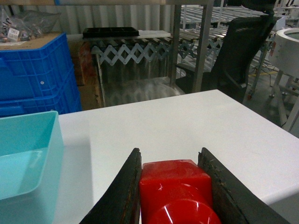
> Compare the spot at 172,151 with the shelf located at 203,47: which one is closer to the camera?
spot at 172,151
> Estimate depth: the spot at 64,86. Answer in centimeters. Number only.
77.0
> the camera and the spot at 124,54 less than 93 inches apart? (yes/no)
Yes.
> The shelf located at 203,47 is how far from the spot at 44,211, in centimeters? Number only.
104.3
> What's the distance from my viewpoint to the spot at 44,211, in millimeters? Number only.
298
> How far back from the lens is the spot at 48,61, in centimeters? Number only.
62.9
